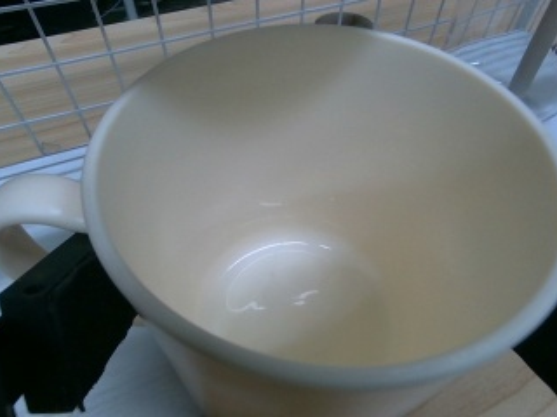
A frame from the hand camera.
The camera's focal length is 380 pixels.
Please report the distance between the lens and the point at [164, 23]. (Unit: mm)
316 mm
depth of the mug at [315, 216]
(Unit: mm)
133 mm
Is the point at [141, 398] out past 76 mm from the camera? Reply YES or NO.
YES
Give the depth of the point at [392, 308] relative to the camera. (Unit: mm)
114 mm
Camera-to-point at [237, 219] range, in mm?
126 mm
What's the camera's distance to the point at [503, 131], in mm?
85 mm
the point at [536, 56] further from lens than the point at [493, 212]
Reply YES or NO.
YES
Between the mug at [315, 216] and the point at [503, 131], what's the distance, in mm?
64 mm
